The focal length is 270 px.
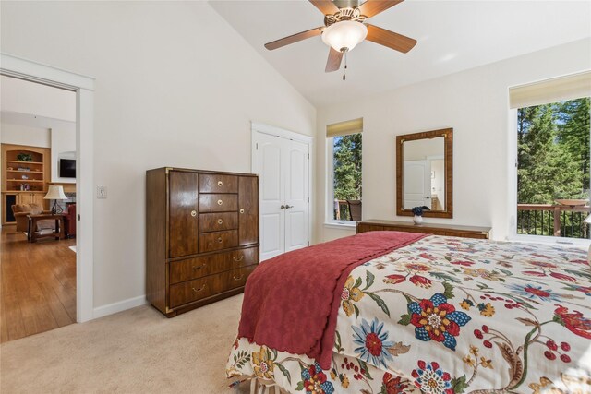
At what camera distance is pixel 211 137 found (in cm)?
329

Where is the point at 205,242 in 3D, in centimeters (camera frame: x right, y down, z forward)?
(-87, 44, 266)

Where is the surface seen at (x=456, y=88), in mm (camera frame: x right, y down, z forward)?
(1954, -1321, 3322)

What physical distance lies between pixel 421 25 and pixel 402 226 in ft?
7.14

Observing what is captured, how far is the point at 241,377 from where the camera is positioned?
1.40m

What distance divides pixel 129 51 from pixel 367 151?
313cm

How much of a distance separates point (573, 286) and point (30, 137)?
423 inches

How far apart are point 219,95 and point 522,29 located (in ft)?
10.6

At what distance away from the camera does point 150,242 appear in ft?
8.77

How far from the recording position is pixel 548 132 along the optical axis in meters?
2.92

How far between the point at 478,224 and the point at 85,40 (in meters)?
4.36

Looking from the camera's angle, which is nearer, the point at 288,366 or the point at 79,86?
the point at 288,366

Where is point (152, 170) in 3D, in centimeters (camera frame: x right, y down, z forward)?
(-137, -26, 263)

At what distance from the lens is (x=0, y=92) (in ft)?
17.4

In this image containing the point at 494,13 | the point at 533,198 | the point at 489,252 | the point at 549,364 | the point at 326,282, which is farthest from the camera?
the point at 533,198

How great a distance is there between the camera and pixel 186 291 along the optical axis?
2.51 metres

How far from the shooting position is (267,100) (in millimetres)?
3953

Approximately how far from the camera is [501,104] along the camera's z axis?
9.91 feet

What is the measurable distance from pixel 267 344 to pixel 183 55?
307cm

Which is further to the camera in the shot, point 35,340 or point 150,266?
point 150,266

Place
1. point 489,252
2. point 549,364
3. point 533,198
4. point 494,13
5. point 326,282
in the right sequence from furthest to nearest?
point 533,198
point 494,13
point 489,252
point 326,282
point 549,364

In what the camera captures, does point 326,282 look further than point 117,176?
No

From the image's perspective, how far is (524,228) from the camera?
3064 mm
